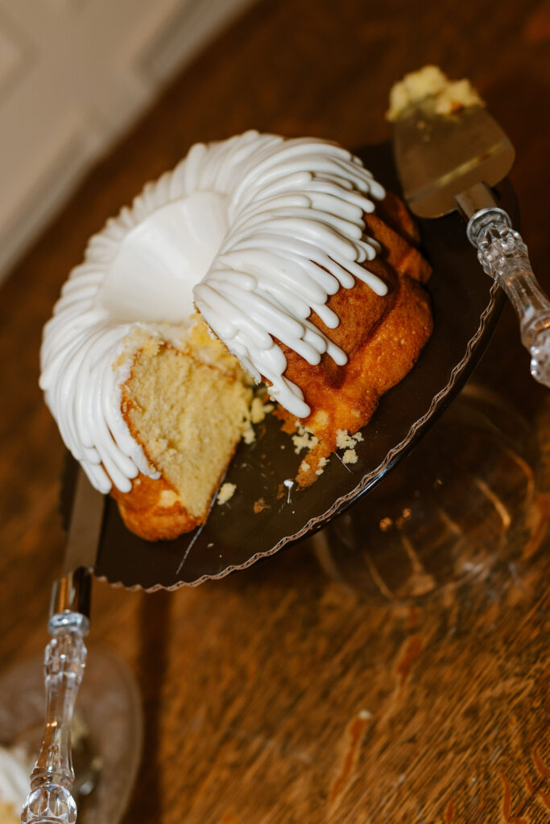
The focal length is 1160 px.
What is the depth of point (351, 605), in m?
0.743
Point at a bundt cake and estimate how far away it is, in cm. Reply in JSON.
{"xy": [232, 319], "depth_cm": 62.1}
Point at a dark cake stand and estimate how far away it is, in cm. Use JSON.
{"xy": [337, 480], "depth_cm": 62.4}
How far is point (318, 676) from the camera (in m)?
0.722
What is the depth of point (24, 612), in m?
0.868
